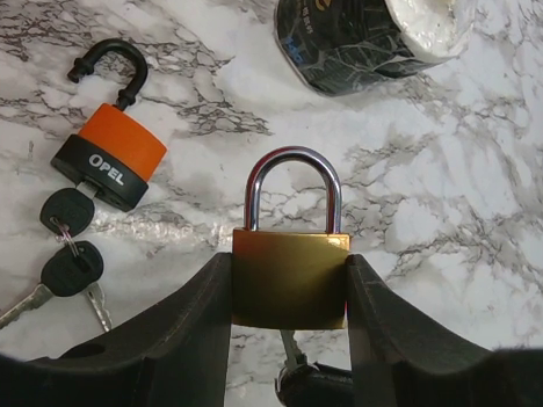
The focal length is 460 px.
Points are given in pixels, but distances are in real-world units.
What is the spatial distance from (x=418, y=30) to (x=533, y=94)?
0.401 m

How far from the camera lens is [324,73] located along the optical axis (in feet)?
1.072

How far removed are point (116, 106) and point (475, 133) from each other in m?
0.384

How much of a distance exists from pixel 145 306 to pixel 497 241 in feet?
1.307

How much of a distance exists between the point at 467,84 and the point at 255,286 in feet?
1.429

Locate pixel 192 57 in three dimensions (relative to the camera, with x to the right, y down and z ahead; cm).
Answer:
(-5.0, -9.4, 29.7)

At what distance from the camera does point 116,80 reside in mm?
269

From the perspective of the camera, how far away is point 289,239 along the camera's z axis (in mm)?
138

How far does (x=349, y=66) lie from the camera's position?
31.0 cm

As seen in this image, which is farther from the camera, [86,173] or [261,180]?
[86,173]

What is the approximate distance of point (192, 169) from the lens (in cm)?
29.1

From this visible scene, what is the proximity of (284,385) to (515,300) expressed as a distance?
1.493ft

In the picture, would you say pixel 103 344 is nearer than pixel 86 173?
Yes

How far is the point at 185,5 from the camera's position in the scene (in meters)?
0.297

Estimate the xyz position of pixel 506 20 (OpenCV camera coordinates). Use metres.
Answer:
(0.295, -0.231, 0.547)

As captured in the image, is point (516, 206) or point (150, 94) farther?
point (516, 206)

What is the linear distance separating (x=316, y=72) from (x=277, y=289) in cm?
22.7

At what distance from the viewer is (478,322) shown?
46.0 centimetres

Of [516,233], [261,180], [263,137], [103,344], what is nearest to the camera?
[103,344]

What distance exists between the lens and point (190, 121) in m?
0.294

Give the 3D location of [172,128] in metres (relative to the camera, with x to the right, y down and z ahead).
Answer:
(-0.060, -0.046, 0.286)

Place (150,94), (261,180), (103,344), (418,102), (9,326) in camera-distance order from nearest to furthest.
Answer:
(103,344), (261,180), (9,326), (150,94), (418,102)

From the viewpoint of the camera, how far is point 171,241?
0.918 ft
